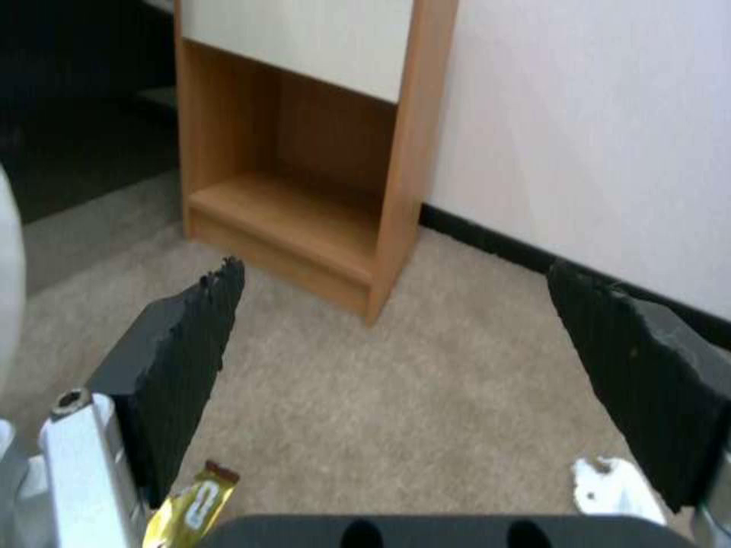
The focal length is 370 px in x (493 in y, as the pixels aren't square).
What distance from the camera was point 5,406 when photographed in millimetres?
413

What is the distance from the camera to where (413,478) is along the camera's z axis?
0.443 m

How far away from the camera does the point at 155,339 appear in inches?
3.24

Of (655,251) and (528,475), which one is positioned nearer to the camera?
(528,475)

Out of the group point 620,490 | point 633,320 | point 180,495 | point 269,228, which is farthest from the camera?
point 269,228

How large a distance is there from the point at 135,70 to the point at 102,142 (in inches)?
15.77

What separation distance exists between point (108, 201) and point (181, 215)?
0.155 m

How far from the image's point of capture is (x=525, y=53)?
0.775 meters

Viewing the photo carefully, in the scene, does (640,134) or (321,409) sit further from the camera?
(640,134)

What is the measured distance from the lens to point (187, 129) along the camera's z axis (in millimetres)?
646

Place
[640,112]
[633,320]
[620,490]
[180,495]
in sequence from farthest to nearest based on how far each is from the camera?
[640,112] → [620,490] → [180,495] → [633,320]

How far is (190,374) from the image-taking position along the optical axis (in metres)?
0.090

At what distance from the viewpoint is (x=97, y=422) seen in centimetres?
6.5

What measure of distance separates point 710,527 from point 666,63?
0.885m

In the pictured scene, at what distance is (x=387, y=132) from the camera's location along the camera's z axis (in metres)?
0.825

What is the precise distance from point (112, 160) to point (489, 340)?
93.9cm

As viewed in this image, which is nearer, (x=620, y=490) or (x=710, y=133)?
(x=620, y=490)

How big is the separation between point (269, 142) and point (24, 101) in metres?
0.433

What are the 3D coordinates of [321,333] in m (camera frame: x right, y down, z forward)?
(-0.074, 0.068, 0.596)

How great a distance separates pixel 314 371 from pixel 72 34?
53.5 cm

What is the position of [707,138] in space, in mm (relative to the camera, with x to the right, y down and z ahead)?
(660, -204, 718)

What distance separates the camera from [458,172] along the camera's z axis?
88.3 centimetres

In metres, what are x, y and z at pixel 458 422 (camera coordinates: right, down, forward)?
(0.127, 0.152, 0.516)
